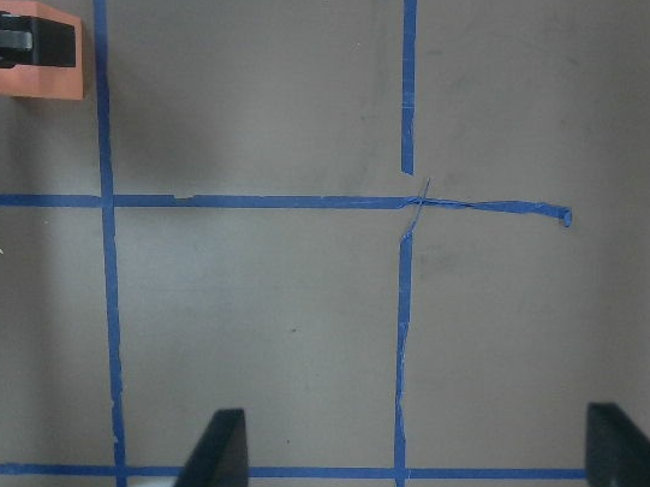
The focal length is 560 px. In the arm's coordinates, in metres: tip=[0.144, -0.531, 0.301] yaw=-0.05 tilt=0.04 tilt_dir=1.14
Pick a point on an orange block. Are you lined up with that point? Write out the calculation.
Orange block: pixel (21, 81)
Where the gripper would land: (384, 262)
Error right in the picture ≈ -0.247 m
Error up in the picture ≈ 0.142 m
Picture right, in the arm's axes = (cos(yaw), sin(yaw)) = (cos(-0.05), sin(-0.05)) = (0.999, -0.050)
Picture up, in the arm's axes = (-sin(yaw), cos(yaw)) = (0.050, 0.999)
Move = error right × picture right + error up × picture up = -0.247 × (0.999, -0.050) + 0.142 × (0.050, 0.999) = (-0.240, 0.154) m
Target = tip + move = (0.144, -0.531) + (-0.240, 0.154) = (-0.096, -0.377) m
Length of the move = √((-0.240)² + 0.154²) = 0.285 m
Lined up (within 0.02 m)? 0.285 ≥ 0.02, so no
